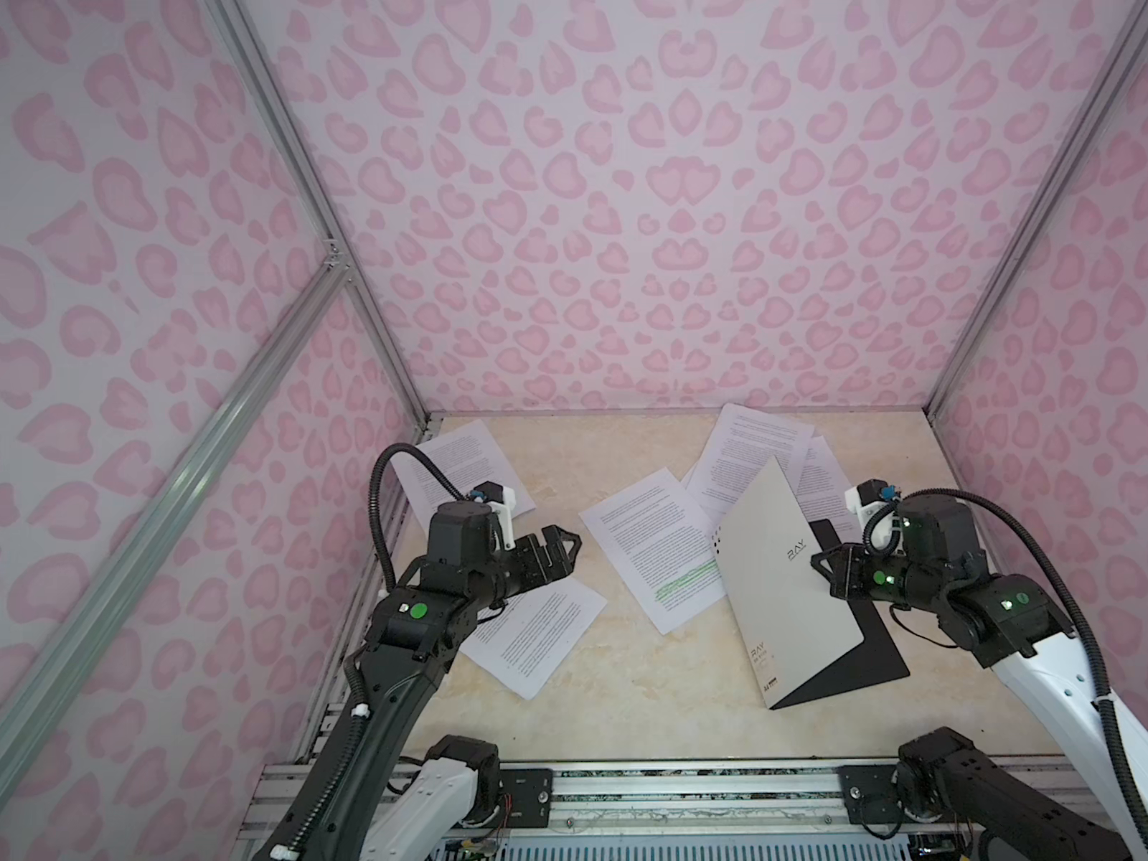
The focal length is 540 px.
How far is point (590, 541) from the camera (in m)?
1.02
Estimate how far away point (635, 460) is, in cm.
115.3
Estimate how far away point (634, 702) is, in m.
0.84
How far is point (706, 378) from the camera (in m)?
1.21
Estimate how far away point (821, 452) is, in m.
1.16
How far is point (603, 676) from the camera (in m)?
0.86
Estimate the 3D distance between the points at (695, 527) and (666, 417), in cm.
30.1
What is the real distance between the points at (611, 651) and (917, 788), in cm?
46.1
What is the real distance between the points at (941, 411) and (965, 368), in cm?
12.9
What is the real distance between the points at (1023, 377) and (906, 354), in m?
0.23
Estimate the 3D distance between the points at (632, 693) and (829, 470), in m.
0.60
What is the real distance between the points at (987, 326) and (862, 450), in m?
0.34
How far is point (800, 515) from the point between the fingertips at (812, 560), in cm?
6.6
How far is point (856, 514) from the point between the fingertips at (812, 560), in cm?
10.7
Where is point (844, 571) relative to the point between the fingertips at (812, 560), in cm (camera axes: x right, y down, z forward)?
0.5, -0.8, -10.8
